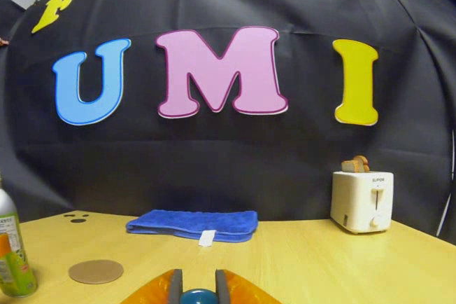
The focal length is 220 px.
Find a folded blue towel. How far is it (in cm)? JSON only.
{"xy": [196, 225], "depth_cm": 62.4}
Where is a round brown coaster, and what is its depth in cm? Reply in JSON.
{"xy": [95, 271], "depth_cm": 33.6}
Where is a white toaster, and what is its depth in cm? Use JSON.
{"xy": [364, 201], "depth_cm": 44.3}
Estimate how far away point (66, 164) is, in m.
0.764
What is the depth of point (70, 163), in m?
0.762
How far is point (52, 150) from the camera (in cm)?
74.3
